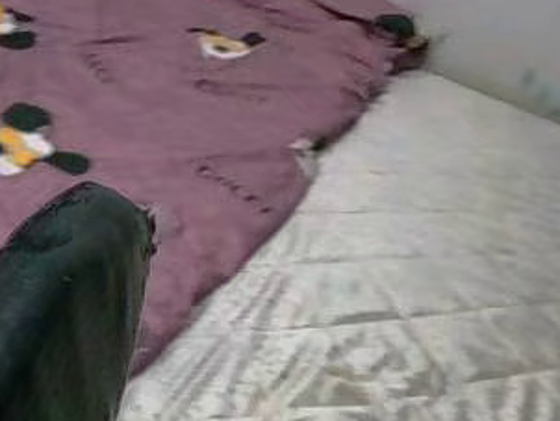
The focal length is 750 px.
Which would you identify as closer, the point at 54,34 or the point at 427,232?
the point at 427,232

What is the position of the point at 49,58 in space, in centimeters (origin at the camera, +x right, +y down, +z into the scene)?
(-30.5, -20.3, 102.9)

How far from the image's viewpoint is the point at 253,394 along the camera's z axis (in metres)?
0.638

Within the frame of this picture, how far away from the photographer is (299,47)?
1256mm

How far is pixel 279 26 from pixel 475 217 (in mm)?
524

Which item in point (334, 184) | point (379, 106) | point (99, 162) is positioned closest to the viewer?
point (99, 162)

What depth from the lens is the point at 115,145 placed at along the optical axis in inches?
34.59

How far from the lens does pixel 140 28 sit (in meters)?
1.172

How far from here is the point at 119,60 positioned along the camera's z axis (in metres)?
1.068

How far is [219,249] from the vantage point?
77.1 cm

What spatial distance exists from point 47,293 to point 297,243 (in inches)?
30.34

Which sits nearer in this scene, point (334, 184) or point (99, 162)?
point (99, 162)

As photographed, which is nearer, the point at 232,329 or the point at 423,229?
the point at 232,329

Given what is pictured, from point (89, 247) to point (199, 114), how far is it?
925mm

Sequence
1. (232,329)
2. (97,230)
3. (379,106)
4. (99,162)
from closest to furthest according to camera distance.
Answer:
1. (97,230)
2. (232,329)
3. (99,162)
4. (379,106)

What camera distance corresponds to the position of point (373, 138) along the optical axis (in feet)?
3.700

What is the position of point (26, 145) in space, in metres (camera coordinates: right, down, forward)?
(-0.271, -0.070, 0.837)

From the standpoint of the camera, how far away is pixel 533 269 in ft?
3.017

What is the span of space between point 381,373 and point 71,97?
52.4cm

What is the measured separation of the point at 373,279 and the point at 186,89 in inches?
15.70

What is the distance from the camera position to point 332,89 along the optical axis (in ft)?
3.772

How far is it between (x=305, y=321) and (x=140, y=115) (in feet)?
1.218

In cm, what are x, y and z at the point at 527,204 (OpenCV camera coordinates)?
(35.9, -0.8, 106.8)
